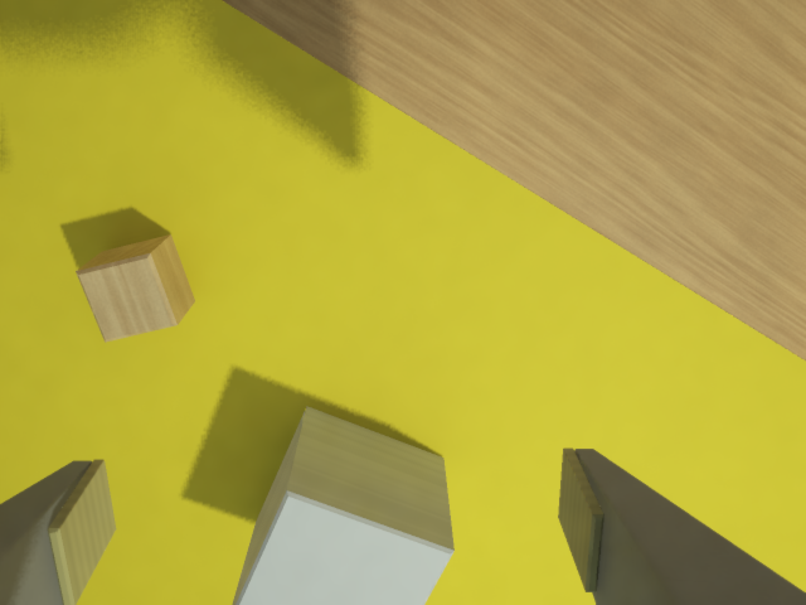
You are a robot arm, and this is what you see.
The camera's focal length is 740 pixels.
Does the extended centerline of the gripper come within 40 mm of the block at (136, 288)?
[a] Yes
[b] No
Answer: b
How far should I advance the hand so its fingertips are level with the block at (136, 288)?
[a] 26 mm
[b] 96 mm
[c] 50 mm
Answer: b
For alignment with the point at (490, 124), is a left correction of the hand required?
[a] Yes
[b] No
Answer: b
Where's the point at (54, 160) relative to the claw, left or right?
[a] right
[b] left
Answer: b
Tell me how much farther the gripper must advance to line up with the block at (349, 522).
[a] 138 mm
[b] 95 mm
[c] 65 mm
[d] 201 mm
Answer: c
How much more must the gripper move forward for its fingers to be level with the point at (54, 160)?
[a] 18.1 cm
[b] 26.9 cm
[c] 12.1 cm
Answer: c
